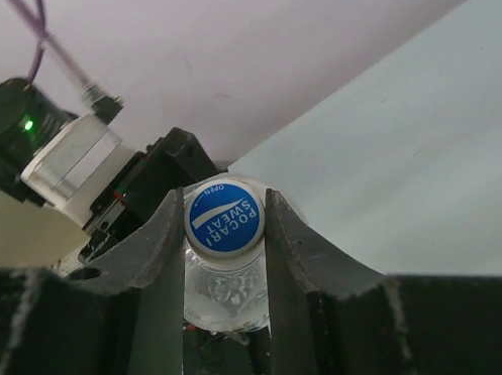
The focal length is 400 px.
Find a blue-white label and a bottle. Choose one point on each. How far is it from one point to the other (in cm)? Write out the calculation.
Blue-white label: pixel (223, 215), depth: about 13.4 cm
Bottle: pixel (225, 287), depth: about 15.4 cm
Difference in the image plane: about 3.2 cm
Depth difference = 15.4 - 13.4 = 2.0 cm
Straight-line distance = sqrt(difference in the image plane^2 + depth difference^2) = sqrt(3.2^2 + 2.0^2) = 3.8 cm
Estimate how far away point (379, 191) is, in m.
0.585
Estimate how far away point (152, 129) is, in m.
0.844
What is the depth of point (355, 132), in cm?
68.8
